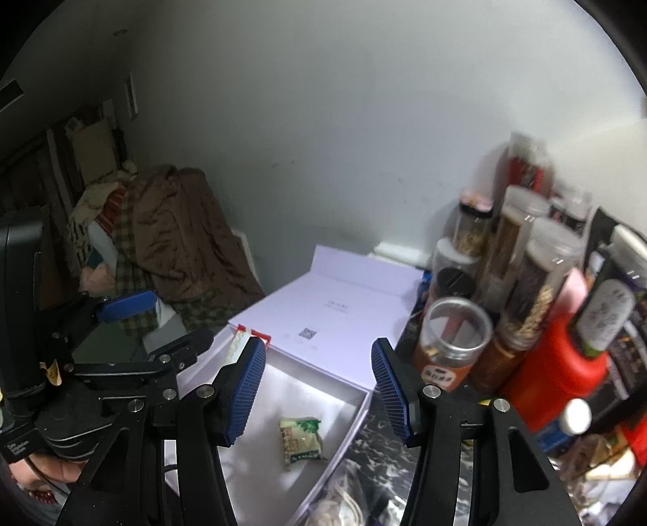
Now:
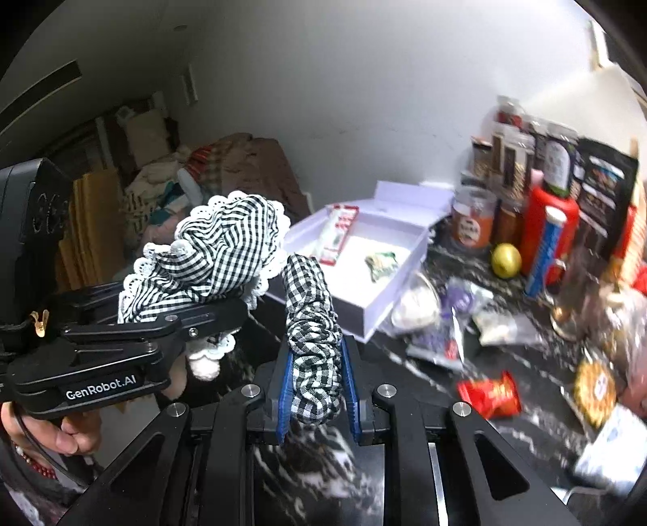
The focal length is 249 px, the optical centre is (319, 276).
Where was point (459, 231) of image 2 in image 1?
[423, 376]
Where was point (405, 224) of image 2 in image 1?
[340, 382]
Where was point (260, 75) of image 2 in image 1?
[187, 87]
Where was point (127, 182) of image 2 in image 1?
[74, 202]
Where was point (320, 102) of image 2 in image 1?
[248, 124]
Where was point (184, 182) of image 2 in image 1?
[95, 240]
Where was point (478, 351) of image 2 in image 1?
out of view
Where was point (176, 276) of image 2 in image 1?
moved
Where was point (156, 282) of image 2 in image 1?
moved
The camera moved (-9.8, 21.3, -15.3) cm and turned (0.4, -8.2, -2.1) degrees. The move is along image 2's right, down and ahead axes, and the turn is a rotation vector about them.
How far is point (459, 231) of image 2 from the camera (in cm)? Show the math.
Same point in image 1: (423, 376)
Lens distortion: too large to triangulate
Depth by eye ≈ 40.6 cm
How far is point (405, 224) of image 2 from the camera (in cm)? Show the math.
Same point in image 1: (340, 382)
Lens distortion: too large to triangulate
Depth by eye ≈ 41.3 cm
